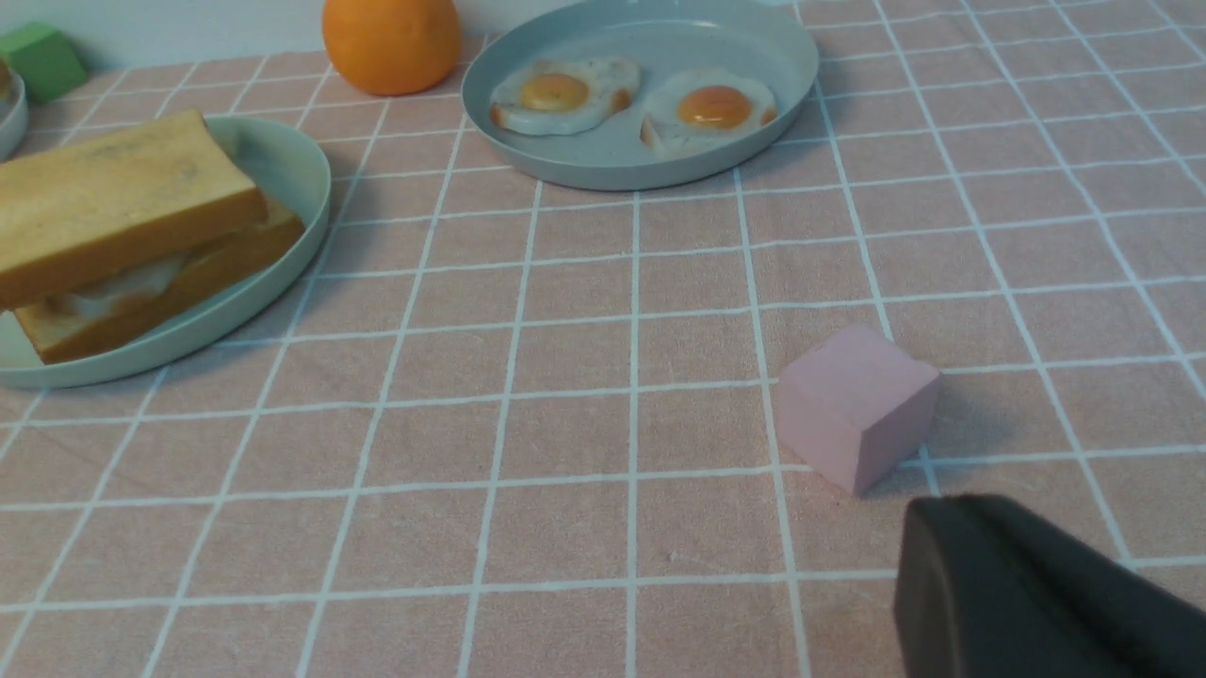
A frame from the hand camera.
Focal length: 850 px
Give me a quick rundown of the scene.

It's a tabletop with a grid-patterned surface, set with food on plates: a sandwich on the left and two fried eggs at the back. There's also a round orange item behind them, a pink block on the right and a green block in the far left corner. A dark object, probably part of the gripper, pokes in at the bottom right.

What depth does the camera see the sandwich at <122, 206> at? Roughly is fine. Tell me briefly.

Approximately 354mm.

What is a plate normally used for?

holding or serving food

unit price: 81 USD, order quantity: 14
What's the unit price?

81 USD

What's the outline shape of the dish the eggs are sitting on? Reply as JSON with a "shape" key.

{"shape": "round"}

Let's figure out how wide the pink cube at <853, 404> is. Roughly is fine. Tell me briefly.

Around 47mm, I'd say.

